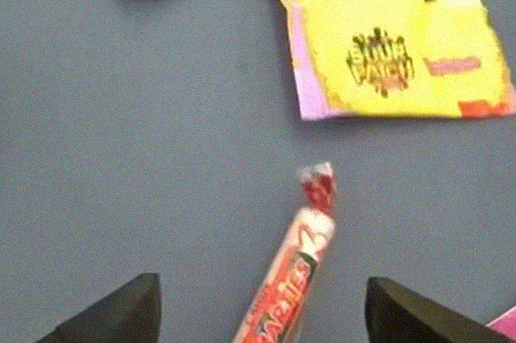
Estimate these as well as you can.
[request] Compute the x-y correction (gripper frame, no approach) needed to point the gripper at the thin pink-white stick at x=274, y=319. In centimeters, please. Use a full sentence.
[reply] Lining up the fingers on the thin pink-white stick at x=274, y=319 means moving them 0.3 centimeters right and 1.3 centimeters down.
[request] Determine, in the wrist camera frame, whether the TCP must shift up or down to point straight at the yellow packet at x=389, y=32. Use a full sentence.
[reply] Judging by the wrist camera, the tool tip reaches alignment with the yellow packet at x=389, y=32 by moving up.
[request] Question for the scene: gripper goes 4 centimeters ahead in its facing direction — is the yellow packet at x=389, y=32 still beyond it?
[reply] Yep.
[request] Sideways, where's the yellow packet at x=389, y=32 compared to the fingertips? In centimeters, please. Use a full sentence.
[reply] The TCP must translate sideways to align with the yellow packet at x=389, y=32, by 4.6 centimeters right.
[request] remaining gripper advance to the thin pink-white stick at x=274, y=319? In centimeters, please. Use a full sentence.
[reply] The gripper's remaining advance to be level with the thin pink-white stick at x=274, y=319 is 0.7 centimeters.
